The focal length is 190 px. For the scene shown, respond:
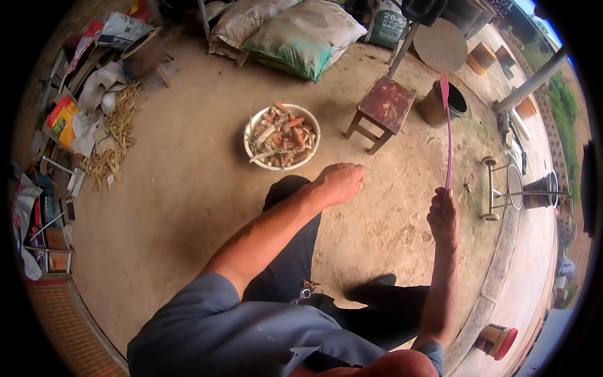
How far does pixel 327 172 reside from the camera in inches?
15.94

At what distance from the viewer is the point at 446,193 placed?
38.2cm

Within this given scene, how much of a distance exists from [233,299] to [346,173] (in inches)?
12.34

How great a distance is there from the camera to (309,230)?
1.353ft

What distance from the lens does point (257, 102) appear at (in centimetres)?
101.0

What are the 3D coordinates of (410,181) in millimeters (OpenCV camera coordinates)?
(597, -43, 957)

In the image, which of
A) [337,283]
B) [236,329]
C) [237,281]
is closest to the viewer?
[236,329]

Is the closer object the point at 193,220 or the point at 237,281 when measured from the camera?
the point at 237,281

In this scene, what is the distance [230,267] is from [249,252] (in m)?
0.046

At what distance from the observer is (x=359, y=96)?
3.403 ft

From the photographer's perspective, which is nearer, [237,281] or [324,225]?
[237,281]

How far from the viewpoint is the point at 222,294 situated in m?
0.243

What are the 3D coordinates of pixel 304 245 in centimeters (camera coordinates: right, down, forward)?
(0.4, 12.5, 41.7)

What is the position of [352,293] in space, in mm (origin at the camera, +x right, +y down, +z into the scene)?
(230, 481, 787)

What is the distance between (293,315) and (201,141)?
0.983 m

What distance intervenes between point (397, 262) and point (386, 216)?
0.254 metres

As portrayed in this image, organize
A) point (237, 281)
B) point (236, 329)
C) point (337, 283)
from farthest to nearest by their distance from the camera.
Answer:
point (337, 283) → point (237, 281) → point (236, 329)

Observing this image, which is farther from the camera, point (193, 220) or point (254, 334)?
point (193, 220)

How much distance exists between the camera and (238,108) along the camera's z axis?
3.279 ft

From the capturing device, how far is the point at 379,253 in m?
0.877

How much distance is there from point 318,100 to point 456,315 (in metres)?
1.751

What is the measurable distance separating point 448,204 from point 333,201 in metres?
0.296

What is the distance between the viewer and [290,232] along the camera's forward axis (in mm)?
346
